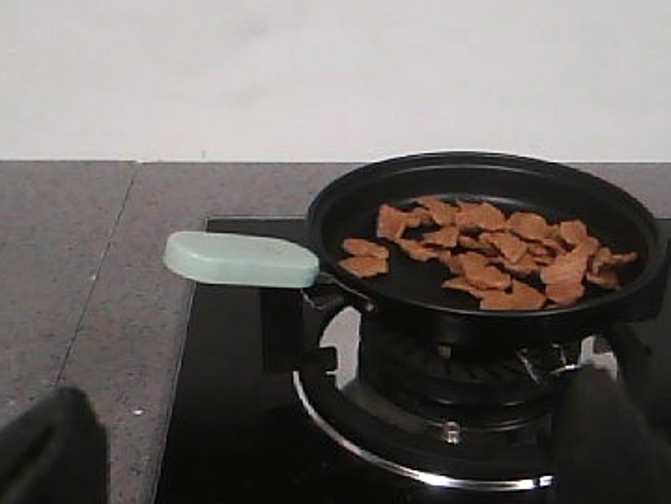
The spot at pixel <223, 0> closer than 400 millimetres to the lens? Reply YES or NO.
NO
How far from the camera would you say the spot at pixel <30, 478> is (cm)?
9.2 centimetres
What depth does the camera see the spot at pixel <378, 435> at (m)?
0.407 metres
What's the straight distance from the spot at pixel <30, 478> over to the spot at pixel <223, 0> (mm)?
591 millimetres
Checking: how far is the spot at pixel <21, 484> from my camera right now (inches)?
3.5 inches
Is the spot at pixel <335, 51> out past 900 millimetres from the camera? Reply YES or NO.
NO
